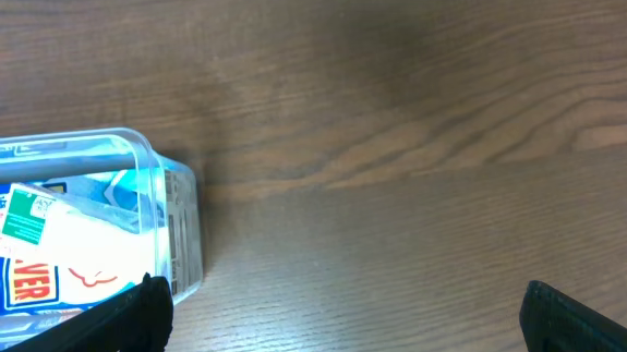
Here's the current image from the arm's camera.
How far does the TCP still need to travel forward to reach the level of the container located at (100, 165)? Measure in centimetres.
17.7 cm
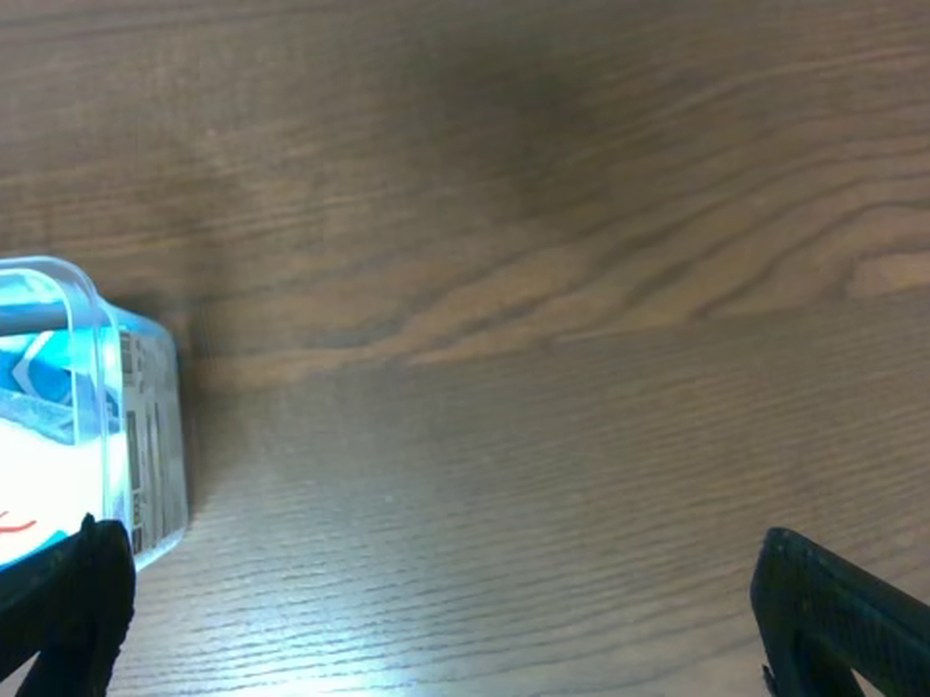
How far does the TCP still need to travel forward to reach the level of the container located at (6, 326)? Measure in centimetres.
17.9 cm
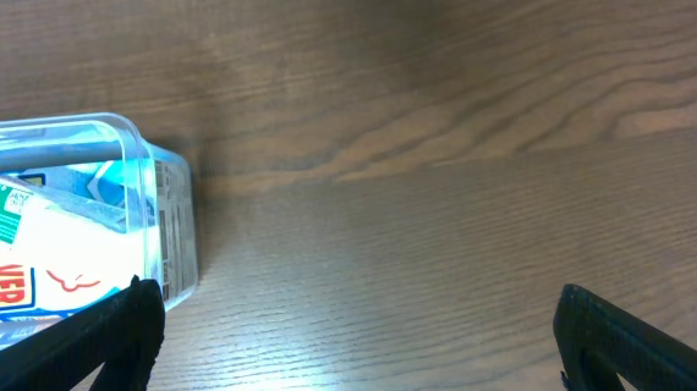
How far does the TCP still need to travel forward to reach the level of the container located at (83, 154)? Measure in centimetres.
17.7 cm
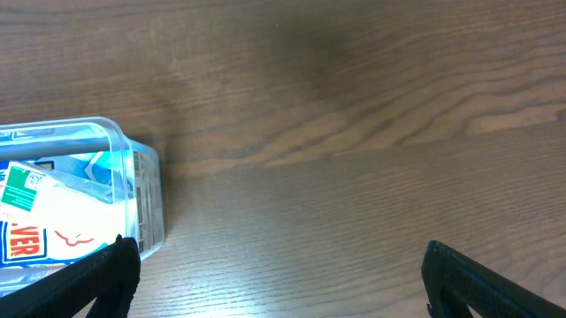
How far does the TCP still need to travel forward to reach the level of the container located at (81, 147)? Measure in centimetres.
17.7 cm
